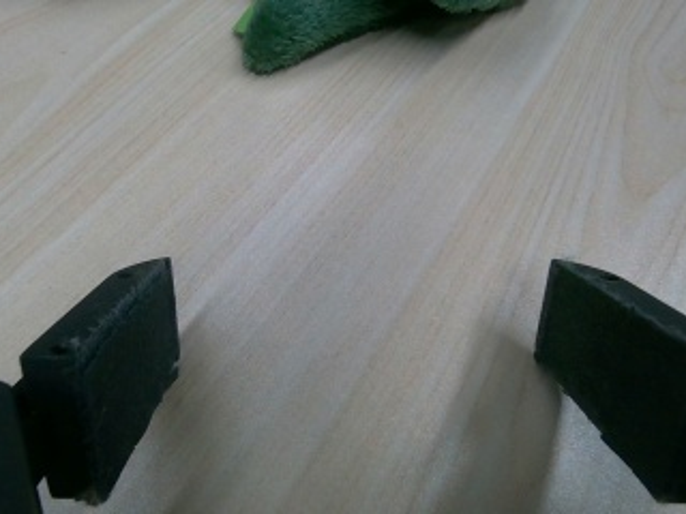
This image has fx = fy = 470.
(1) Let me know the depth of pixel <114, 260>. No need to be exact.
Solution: 11 cm
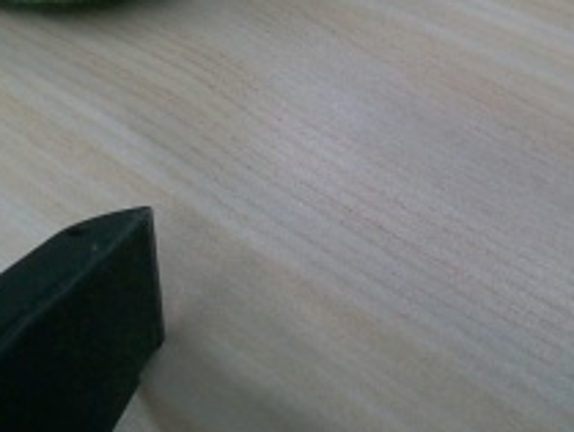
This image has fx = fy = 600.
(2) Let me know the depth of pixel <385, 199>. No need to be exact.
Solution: 11 cm
